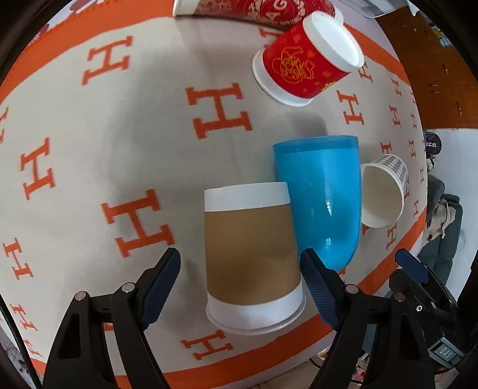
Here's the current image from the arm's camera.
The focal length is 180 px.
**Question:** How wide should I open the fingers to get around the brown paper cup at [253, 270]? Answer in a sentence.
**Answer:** The span of the brown paper cup at [253, 270] from edge to edge is 5.5 cm.

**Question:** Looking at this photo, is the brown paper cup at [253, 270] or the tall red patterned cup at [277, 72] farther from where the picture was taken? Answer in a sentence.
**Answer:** Between the brown paper cup at [253, 270] and the tall red patterned cup at [277, 72], the one lying at greater depth is the tall red patterned cup.

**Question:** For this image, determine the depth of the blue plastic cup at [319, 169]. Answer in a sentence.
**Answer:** The range from the camera to the blue plastic cup at [319, 169] is 11.5 cm.

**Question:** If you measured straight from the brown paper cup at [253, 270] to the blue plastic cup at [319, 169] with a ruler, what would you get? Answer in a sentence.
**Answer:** A string stretched from the brown paper cup at [253, 270] to the blue plastic cup at [319, 169] would measure 7.9 cm.

